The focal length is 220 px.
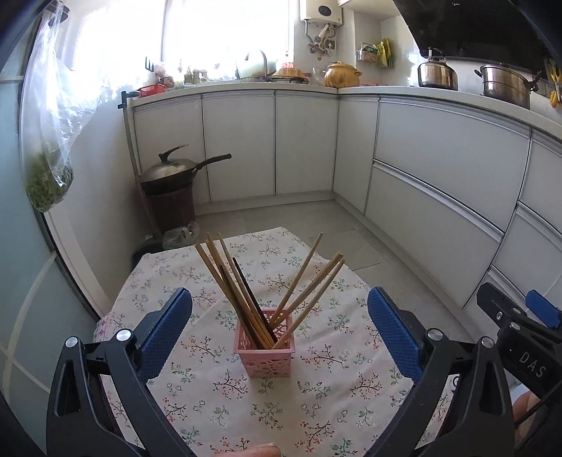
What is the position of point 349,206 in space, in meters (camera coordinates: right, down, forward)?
(0.432, -0.148, 1.313)

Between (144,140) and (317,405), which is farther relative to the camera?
(144,140)

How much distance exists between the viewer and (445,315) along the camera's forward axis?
0.625m

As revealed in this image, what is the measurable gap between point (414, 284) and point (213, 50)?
2.046m

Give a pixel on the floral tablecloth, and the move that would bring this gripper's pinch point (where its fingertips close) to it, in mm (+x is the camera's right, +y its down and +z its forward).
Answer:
(211, 404), offset (-107, 233, 107)

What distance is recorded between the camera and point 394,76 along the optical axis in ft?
3.843

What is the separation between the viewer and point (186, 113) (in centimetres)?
96.1

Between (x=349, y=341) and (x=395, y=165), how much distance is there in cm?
79.2

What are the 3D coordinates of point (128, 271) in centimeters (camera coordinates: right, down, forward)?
(-68.2, 18.7, 77.9)

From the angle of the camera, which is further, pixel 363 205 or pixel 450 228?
pixel 363 205

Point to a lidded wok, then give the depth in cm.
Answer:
[172,172], 84.3 cm

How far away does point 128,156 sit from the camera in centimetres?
85.1

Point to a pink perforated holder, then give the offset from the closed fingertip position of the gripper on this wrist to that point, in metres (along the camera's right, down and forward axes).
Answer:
(266, 345), offset (-0.021, 0.133, 0.152)

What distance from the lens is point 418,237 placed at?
76.8 centimetres

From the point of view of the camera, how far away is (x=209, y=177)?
46.95 inches

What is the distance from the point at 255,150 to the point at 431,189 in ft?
3.082

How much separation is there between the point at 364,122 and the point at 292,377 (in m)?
1.125

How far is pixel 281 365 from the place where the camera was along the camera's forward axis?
0.265 m

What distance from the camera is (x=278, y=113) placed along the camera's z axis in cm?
110.5

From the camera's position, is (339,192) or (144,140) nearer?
(144,140)
